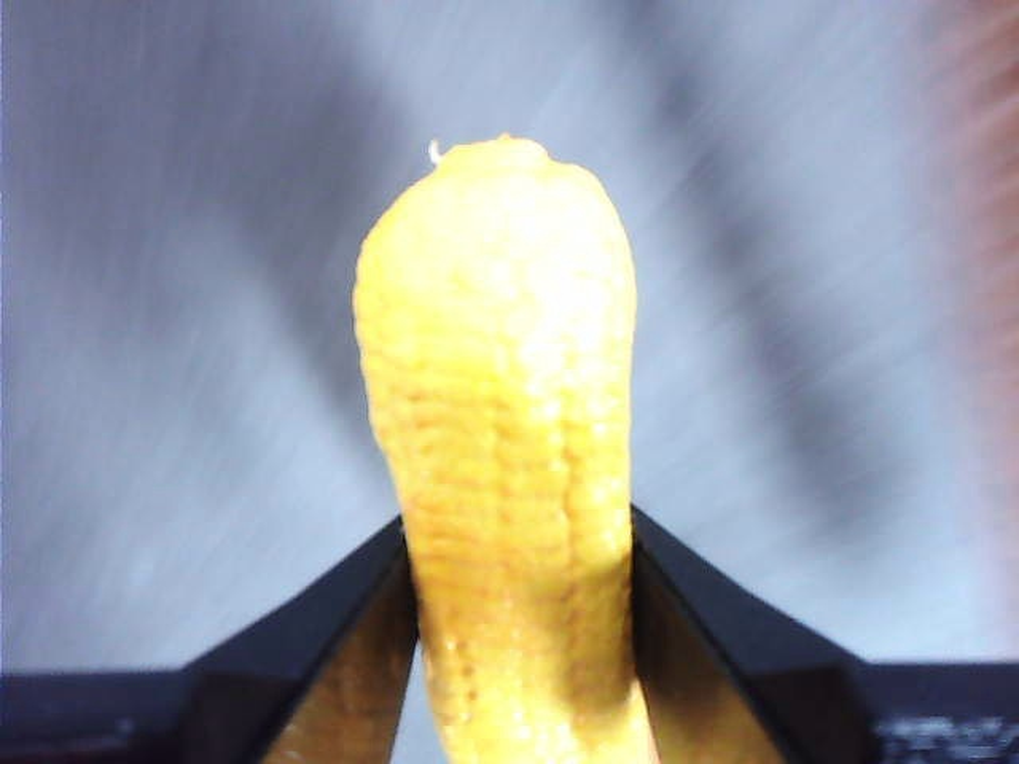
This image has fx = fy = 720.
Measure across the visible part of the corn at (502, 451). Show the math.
Physical size: about 3.6 cm
Edge pixels: (385, 456), (627, 446)
Size in the image = sqrt((627 - 385)^2 + (456 - 446)^2) = 242 px
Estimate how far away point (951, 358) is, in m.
0.323
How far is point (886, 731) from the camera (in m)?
0.078
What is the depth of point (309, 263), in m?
0.245
